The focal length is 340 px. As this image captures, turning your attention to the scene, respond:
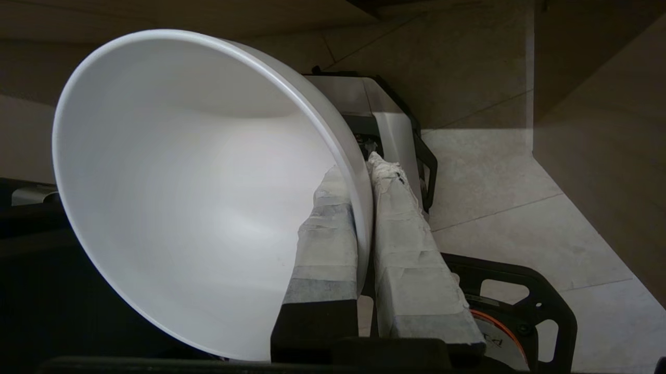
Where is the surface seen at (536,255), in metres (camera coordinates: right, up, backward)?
(0.617, -0.204, -1.016)

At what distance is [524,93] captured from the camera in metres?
0.871

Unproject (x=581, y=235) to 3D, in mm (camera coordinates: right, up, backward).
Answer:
(714, -136, -958)

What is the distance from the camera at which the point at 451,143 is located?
3.198 ft

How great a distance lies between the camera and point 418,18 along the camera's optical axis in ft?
2.869

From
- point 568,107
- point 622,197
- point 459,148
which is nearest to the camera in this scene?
point 622,197

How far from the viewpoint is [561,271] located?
1011 mm

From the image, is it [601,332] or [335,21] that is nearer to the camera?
[335,21]

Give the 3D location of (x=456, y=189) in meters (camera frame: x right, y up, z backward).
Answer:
(0.369, -0.004, -1.021)

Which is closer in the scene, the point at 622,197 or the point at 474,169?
the point at 622,197

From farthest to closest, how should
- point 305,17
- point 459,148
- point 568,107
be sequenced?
point 459,148
point 305,17
point 568,107

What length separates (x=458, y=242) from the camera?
1.078 metres

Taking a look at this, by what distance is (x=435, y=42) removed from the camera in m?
0.886

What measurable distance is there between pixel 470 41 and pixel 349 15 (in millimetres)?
331

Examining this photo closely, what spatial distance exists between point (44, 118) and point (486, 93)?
1.224m

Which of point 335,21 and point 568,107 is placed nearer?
point 568,107

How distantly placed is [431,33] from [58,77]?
3.385 feet

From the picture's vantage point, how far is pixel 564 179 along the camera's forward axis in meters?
0.656

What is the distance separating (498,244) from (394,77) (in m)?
0.605

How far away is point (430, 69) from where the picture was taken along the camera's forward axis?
91.6cm

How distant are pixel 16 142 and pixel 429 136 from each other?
114.0cm

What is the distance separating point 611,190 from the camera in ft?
1.522

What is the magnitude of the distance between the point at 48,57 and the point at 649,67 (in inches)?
49.33
